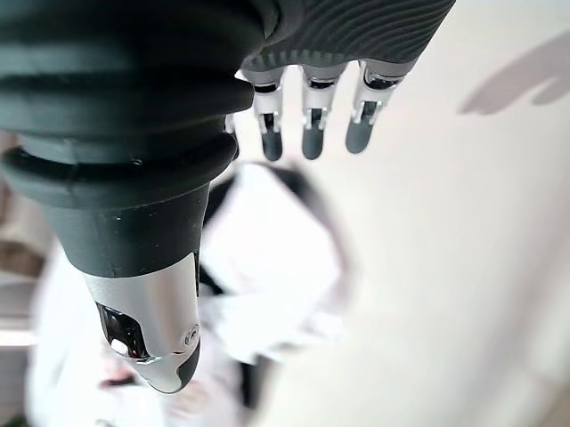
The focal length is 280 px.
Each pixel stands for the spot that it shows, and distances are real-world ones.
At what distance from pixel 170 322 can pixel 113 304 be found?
0.016 metres

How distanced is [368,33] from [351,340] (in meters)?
0.305

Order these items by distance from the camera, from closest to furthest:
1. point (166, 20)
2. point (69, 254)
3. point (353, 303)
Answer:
point (166, 20) → point (69, 254) → point (353, 303)

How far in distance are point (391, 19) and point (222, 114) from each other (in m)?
0.055

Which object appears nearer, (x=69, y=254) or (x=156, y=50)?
(x=156, y=50)

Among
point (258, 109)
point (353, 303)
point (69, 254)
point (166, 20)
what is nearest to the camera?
point (166, 20)

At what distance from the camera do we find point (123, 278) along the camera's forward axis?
70 mm

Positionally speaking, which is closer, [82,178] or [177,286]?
[82,178]

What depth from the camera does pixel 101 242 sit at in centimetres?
6.3

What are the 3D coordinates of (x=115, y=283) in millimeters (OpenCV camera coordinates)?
(-39, 14, 71)

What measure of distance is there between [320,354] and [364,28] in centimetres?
32.7

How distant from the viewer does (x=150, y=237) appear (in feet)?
0.216

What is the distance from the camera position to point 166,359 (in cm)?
9.0

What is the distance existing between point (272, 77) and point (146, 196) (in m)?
0.101

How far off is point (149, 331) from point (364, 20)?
0.345 ft

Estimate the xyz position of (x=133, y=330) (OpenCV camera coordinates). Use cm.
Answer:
(-3.9, 2.9, 8.0)

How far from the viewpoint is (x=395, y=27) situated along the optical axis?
80 millimetres

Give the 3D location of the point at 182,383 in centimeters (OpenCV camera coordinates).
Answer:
(-3.2, 5.7, 10.2)

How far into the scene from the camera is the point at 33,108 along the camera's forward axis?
1.73 inches

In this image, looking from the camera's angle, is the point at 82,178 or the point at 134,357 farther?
the point at 134,357

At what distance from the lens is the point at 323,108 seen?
16.2cm

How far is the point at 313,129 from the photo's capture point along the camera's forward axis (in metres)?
0.176

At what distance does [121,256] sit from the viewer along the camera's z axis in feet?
0.217
